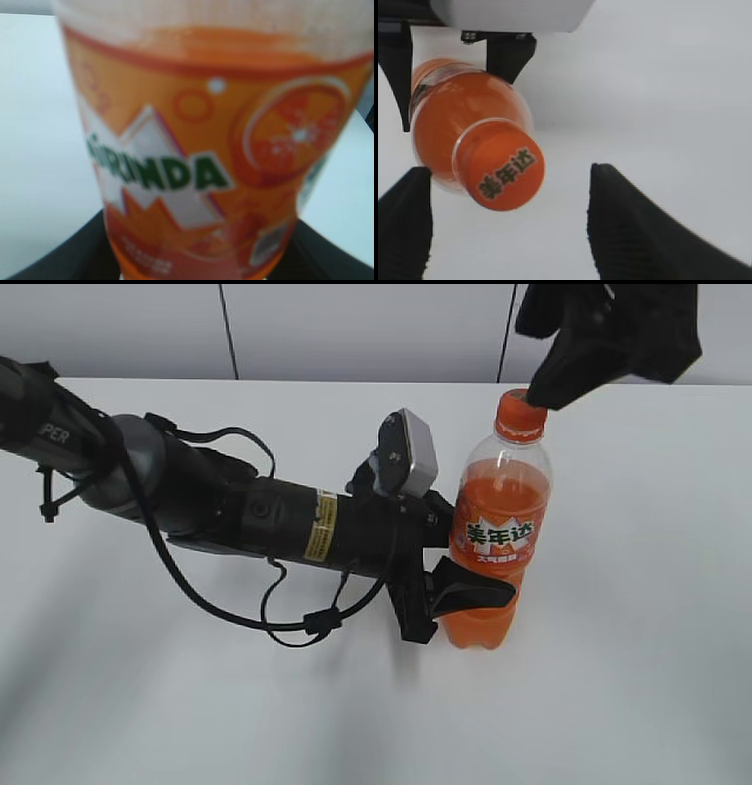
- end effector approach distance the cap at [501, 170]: 1.8 cm
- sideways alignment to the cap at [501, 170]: left: 0.4 cm
